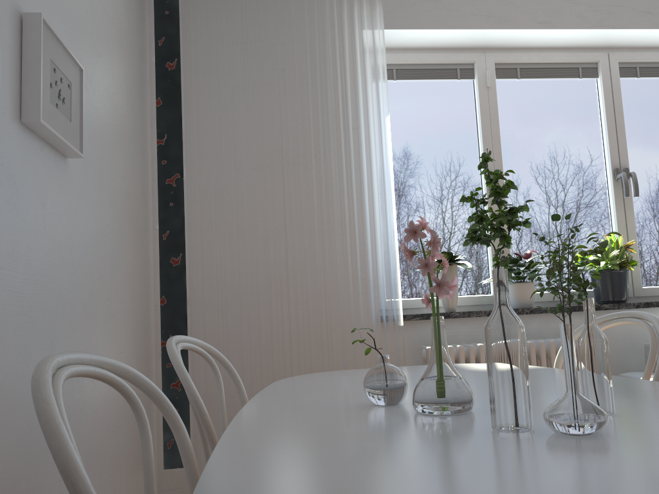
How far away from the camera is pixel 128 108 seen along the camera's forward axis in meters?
2.41

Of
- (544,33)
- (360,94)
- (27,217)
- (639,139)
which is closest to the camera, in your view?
(27,217)

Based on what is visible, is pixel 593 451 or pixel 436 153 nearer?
pixel 593 451

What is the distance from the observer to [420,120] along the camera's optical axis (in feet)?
10.7

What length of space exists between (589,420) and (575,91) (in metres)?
3.10

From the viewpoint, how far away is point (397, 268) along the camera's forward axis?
9.23 ft

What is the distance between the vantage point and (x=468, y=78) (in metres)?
3.30

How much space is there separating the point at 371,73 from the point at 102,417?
6.67 feet

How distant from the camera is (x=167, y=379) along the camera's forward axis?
275 cm

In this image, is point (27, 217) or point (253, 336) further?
point (253, 336)

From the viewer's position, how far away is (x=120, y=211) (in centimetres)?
220

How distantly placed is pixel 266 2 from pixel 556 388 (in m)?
2.45

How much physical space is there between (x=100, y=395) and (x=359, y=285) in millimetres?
1335

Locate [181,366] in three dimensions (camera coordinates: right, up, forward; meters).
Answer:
(-0.33, -0.25, 1.28)

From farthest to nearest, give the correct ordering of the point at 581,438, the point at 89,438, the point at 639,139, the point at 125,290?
the point at 639,139 > the point at 125,290 > the point at 89,438 > the point at 581,438

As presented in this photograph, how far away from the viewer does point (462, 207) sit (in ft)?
10.6

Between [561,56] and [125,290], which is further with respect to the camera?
[561,56]

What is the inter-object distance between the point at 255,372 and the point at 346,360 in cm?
44

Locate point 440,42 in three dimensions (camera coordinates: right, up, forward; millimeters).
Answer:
(624, 1208, 3208)

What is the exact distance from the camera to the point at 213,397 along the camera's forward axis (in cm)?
267

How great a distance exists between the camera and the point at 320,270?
9.11ft

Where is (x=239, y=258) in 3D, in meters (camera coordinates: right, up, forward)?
(-0.44, -0.01, 2.75)

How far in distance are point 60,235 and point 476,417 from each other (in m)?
1.21
